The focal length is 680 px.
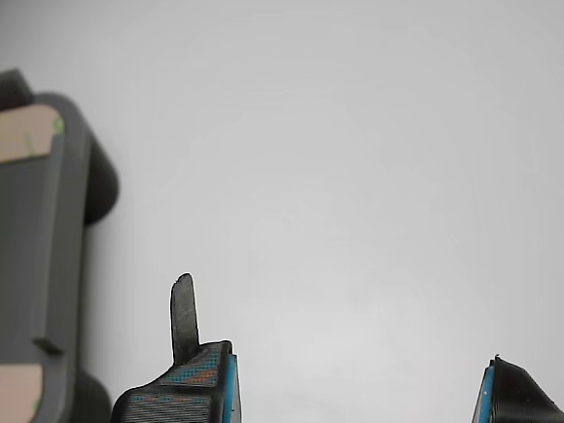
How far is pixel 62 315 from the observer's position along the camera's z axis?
0.242 m

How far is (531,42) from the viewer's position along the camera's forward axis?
33.8cm

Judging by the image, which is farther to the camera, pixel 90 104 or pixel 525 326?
pixel 90 104

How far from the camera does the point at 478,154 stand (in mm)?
310

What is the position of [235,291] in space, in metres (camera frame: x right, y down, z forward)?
(-0.020, 0.035, 0.296)

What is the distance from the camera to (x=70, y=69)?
0.377 m

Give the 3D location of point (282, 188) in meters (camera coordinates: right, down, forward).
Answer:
(0.000, -0.011, 0.317)

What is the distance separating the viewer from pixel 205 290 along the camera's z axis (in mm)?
299

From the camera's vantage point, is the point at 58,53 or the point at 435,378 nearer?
the point at 435,378

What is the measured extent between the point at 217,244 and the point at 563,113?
0.612 ft

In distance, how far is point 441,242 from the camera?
29.2 centimetres

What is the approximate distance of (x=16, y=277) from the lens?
260 millimetres

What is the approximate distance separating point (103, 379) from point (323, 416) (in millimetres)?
101

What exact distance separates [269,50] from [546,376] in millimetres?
222

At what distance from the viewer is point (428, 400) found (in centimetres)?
26.1

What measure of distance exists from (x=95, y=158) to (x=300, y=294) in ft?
0.378

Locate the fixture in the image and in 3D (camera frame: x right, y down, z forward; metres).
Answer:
(29, 267), at (-0.105, 0.023, 0.261)
